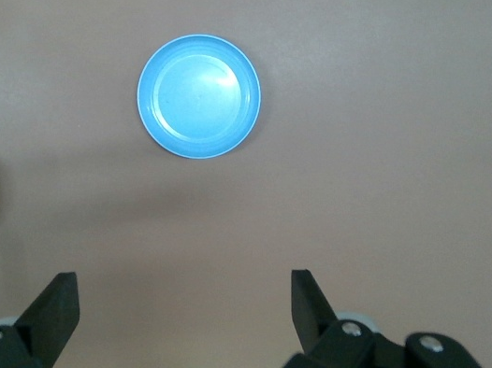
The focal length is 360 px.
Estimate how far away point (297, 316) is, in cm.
13.6
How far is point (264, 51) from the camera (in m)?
0.584
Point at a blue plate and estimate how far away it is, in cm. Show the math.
Pixel: (199, 90)
Opposite edges: (137, 96), (260, 96)
Apparent span = 260 − 137 = 123 px
Physical span ≈ 19.6 cm
Distance from the camera = focal length × physical span ÷ apparent span = 360 × 19.6 ÷ 123 = 57.4 cm
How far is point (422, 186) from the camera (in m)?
0.600
